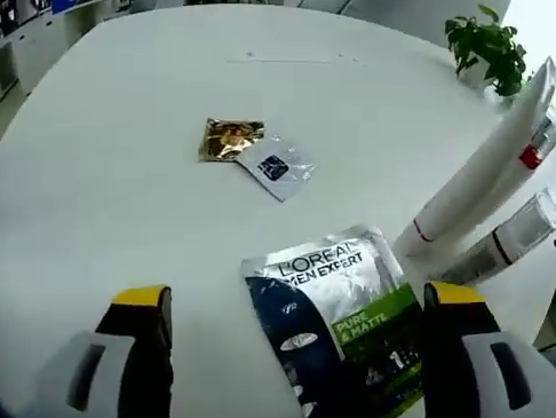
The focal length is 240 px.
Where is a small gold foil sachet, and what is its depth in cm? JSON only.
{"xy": [229, 139], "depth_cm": 23.9}
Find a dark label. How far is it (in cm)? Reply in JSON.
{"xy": [277, 168], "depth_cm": 22.7}
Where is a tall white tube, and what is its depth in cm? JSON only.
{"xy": [482, 173], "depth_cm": 11.5}
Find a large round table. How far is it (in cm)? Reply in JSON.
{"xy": [98, 133], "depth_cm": 20.9}
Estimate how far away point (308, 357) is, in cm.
12.4
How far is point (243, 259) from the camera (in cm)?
16.5
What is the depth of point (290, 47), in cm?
45.0
